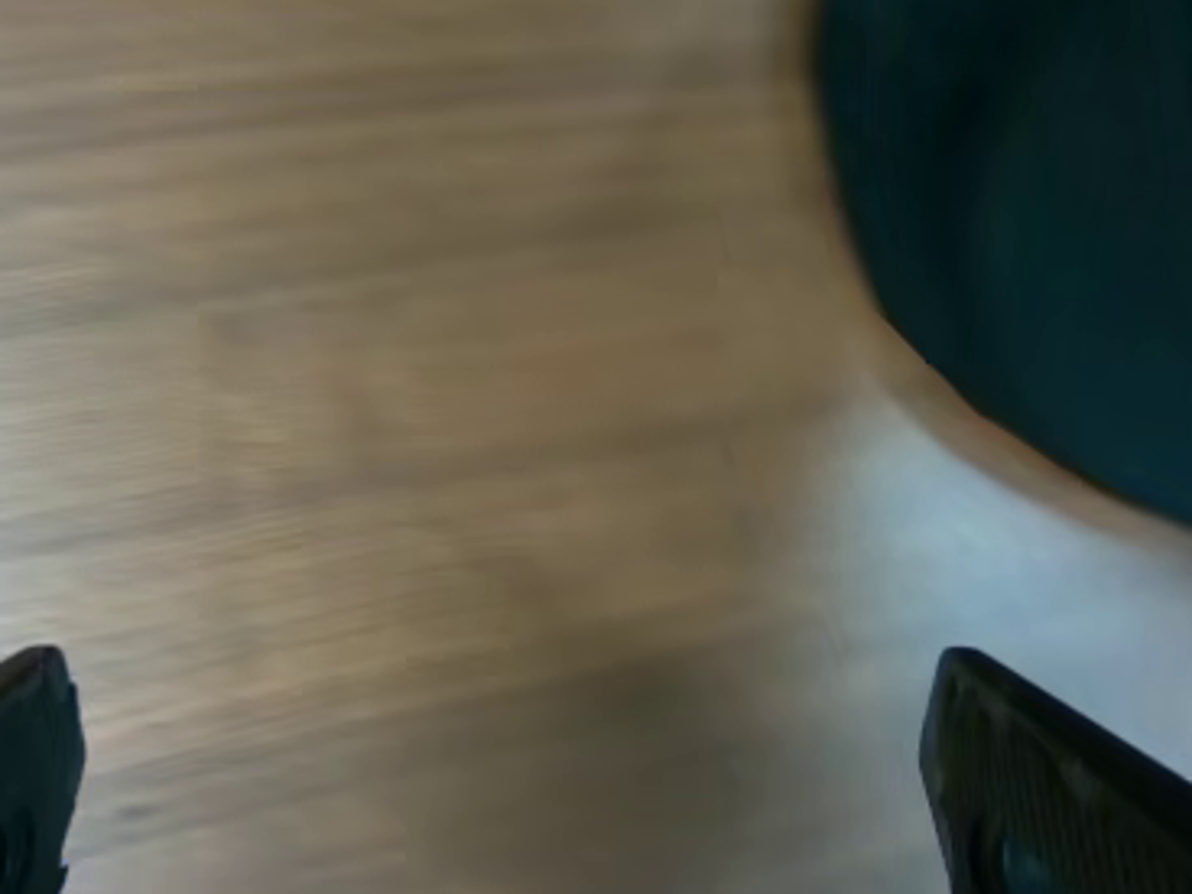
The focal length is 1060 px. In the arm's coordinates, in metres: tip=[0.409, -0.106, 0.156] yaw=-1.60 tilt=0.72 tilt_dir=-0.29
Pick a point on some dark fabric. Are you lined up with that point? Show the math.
Dark fabric: pixel (1183, 47)
Going straight down, the gripper lands at: (346, 623)
Error right in the image ≈ 0.233 m
Error up in the image ≈ 0.166 m
Image right, in the arm's axes = (cos(yaw), sin(yaw)) = (cos(-1.60), sin(-1.60)) = (-0.029, -1.000)
Image up, in the arm's axes = (-sin(yaw), cos(yaw)) = (1.000, -0.029)
Move = error right × image right + error up × image up = 0.233 × (-0.029, -1.000) + 0.166 × (1.000, -0.029) = (0.159, -0.238) m
New position = tip + move = (0.409, -0.106) + (0.159, -0.238) = (0.568, -0.344) m
Length of the move = √(0.159² + (-0.238)²) = 0.286 m
Lined up (within 0.02 m)? 0.286 ≥ 0.02, so no
